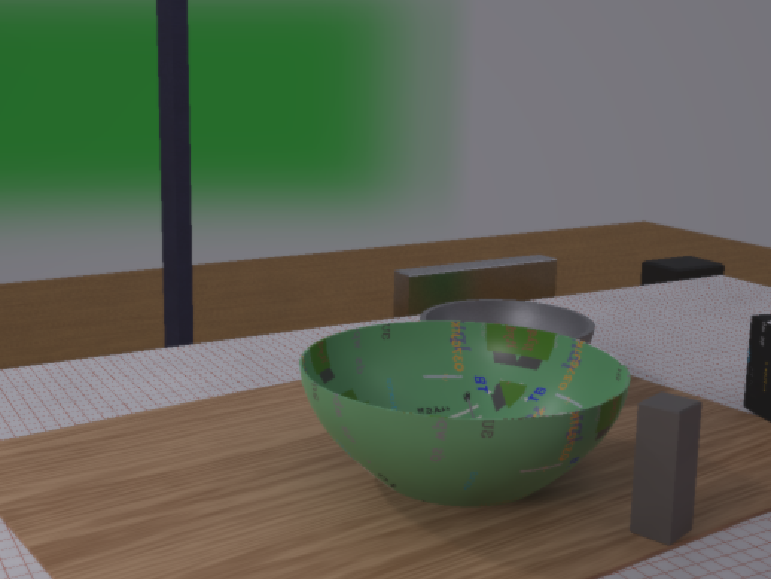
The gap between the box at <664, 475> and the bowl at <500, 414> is 1.6 cm.
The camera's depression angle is 13°.
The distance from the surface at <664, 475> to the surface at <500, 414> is 15.0 cm.
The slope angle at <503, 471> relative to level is 56°.
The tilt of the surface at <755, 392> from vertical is 0°.
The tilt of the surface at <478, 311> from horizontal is 75°.
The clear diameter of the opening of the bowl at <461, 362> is 17.7 cm.
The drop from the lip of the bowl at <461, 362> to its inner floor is 5.6 cm.
